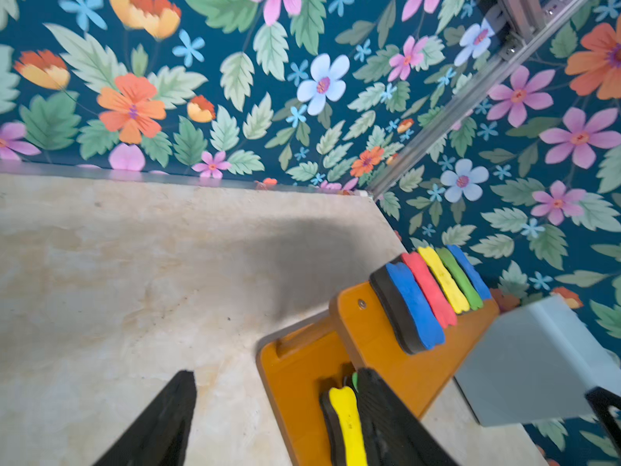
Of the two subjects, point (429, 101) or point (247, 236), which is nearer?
point (247, 236)

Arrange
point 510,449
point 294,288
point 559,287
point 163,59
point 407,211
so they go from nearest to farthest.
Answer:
point 163,59
point 294,288
point 510,449
point 559,287
point 407,211

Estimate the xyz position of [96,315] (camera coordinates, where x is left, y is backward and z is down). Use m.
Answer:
(0.203, -0.223, 0.074)

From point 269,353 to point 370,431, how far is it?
0.231 metres

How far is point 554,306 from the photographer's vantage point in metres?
0.463

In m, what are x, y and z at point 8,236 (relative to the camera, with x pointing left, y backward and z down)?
(0.285, -0.213, 0.003)

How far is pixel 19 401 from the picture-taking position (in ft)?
0.549

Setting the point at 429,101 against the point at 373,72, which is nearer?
the point at 373,72

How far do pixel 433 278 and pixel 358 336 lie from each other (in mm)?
105

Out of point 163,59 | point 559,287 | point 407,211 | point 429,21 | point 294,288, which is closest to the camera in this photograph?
point 163,59

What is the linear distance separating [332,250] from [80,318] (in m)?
0.380

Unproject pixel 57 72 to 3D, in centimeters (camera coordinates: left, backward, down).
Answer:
(25.1, -23.1, -15.0)

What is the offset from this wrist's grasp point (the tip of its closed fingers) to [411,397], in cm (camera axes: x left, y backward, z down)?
(-8.3, -10.3, 6.1)

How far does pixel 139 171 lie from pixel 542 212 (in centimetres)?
72.7

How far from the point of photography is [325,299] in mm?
416

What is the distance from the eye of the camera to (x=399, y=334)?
0.720ft

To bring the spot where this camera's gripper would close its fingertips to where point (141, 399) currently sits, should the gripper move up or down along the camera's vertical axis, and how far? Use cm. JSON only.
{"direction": "down", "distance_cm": 8.6}

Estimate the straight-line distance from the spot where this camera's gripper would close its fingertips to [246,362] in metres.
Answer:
0.220

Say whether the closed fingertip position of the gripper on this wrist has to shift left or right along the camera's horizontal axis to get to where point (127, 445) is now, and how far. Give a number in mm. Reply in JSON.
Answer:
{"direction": "left", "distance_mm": 33}

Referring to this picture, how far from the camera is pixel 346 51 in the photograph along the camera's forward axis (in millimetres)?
389

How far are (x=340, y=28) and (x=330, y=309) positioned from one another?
1.141 ft

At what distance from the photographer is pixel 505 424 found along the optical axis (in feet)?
1.427

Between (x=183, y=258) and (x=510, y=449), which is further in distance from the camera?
(x=510, y=449)

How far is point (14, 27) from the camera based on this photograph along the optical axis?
19.5 cm

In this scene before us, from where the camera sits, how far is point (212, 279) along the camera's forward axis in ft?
1.039

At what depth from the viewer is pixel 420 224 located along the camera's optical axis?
705 millimetres

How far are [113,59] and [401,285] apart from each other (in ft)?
1.152
